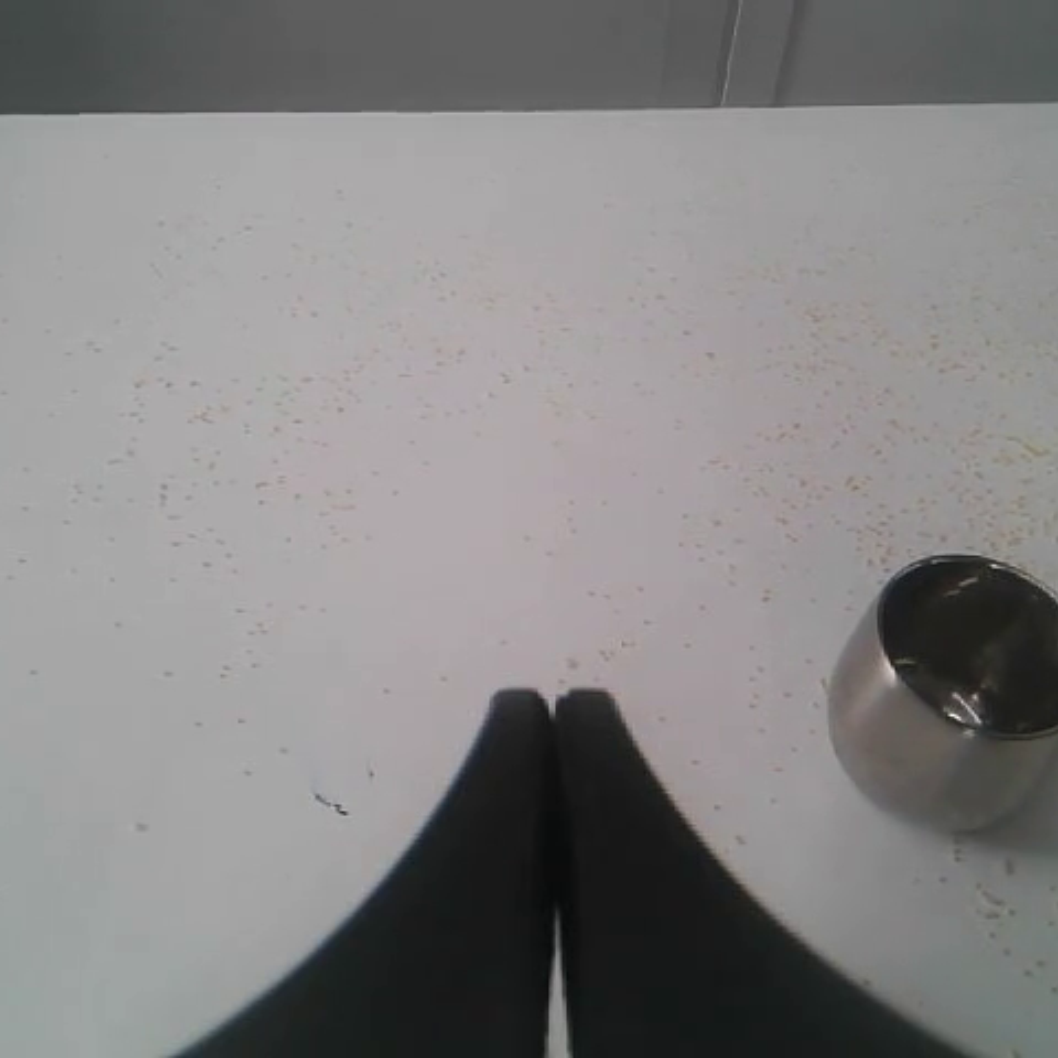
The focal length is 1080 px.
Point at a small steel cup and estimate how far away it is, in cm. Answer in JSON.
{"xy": [962, 684], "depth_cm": 39.2}
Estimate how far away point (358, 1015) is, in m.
0.06
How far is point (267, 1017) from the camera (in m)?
0.06
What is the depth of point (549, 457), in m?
0.48
